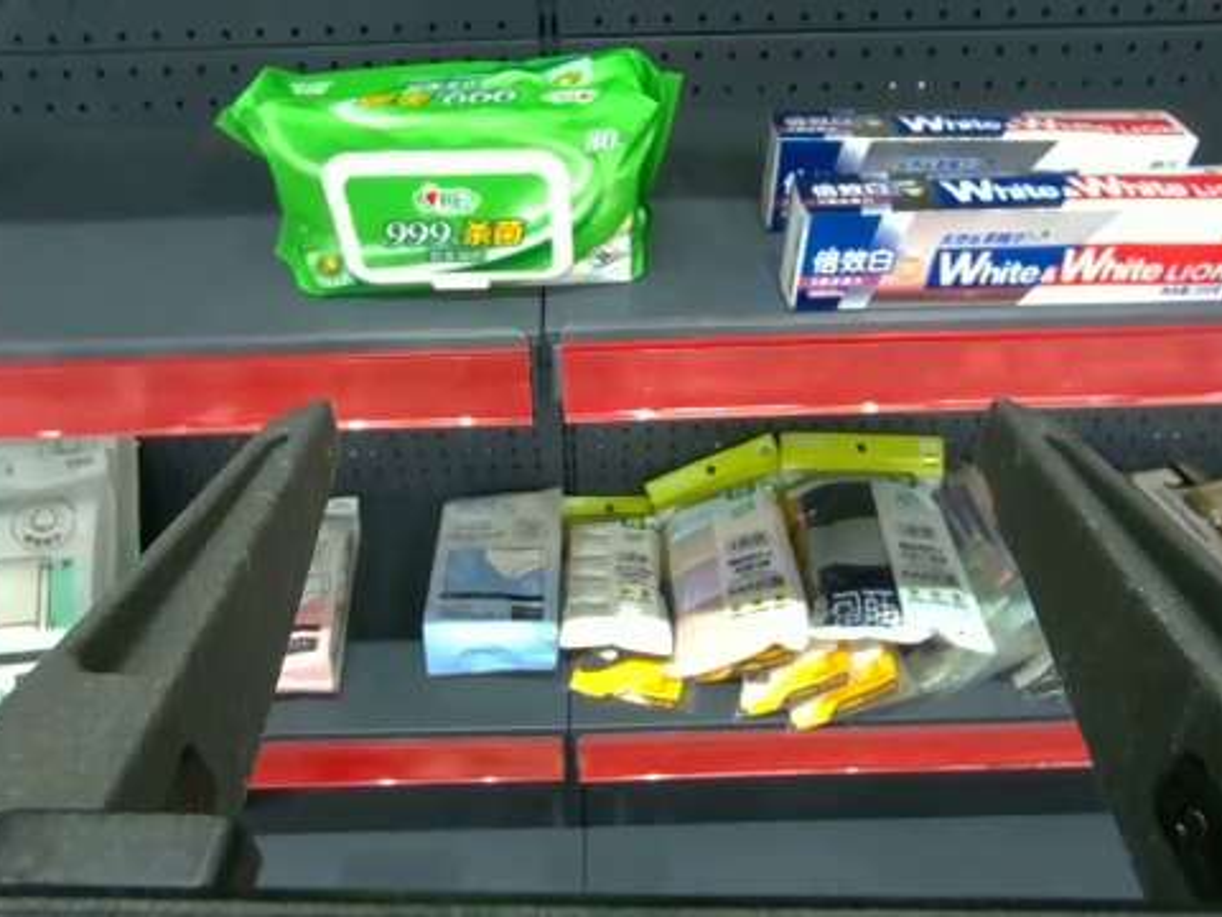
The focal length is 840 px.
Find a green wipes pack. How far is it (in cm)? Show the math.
Position in the image: (459, 169)
Endpoints: (448, 65), (460, 289)
Size in pixels = sqrt((460 - 448)^2 + (289 - 65)^2) = 224 px
Physical size ≈ 11.0 cm
Depth = focal length * physical size / size in pixels = 840 * 11.0 / 224 = 41.2 cm
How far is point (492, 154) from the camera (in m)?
0.388
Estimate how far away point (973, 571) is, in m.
0.750
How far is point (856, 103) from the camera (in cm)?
64.0
